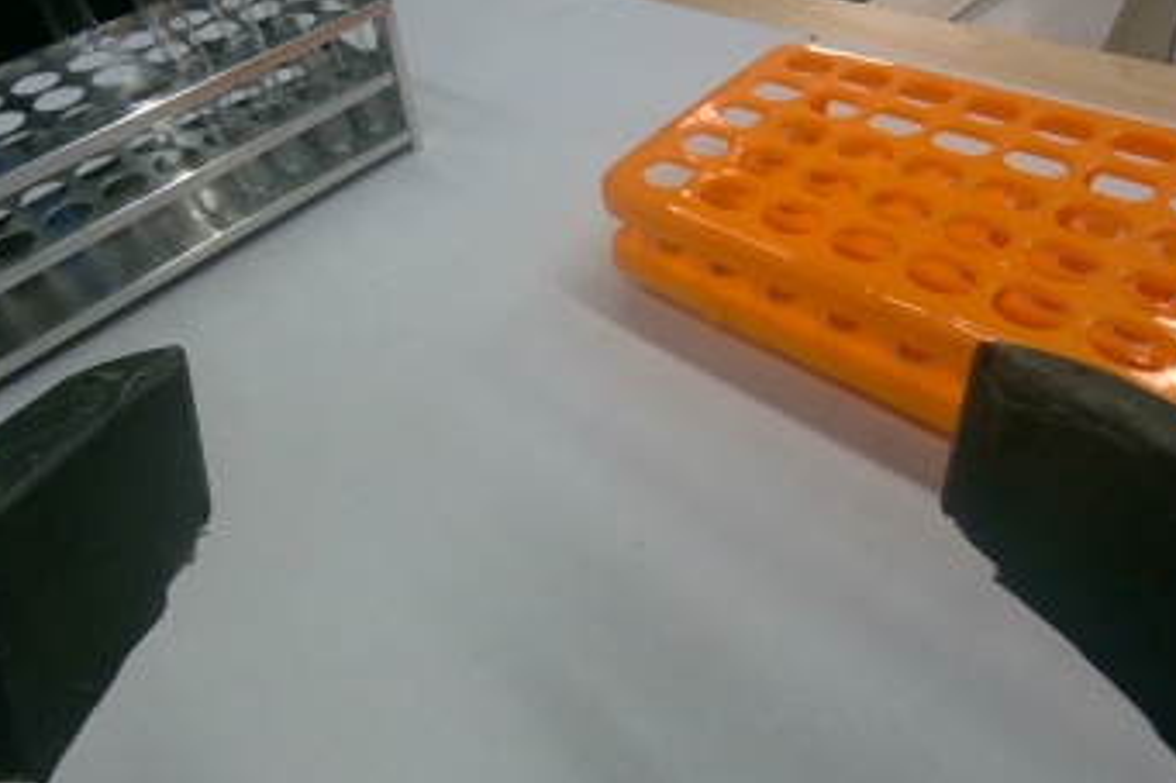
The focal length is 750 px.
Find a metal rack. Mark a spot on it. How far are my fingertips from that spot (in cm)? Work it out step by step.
Where the fingertips would meet: pixel (579, 419), depth ≈ 11.2 cm
Metal rack: pixel (5, 163), depth ≈ 25.5 cm
Ahead = object depth − fingertip depth = 25.5 − 11.2 = 14.3 cm
Right of the fingertips ≈ -18.5 cm
Down from the fingertips ≈ -7.9 cm
Straight-line distance = √(ahead² + right² + down²) = √(14.3² + (-18.5)² + (-7.9)²) = 24.7 cm
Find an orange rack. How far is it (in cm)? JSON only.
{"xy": [888, 212], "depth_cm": 22.8}
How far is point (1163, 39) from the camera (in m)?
1.200
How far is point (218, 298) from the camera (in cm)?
30.8
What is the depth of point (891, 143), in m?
0.246
